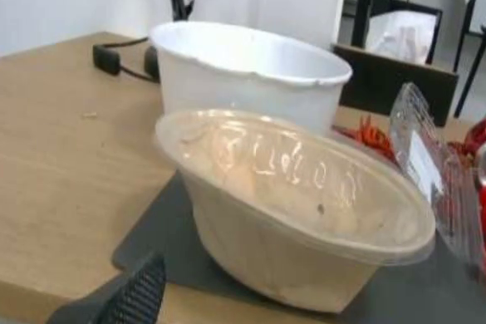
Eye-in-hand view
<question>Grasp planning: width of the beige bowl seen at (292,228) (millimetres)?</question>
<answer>136 millimetres</answer>
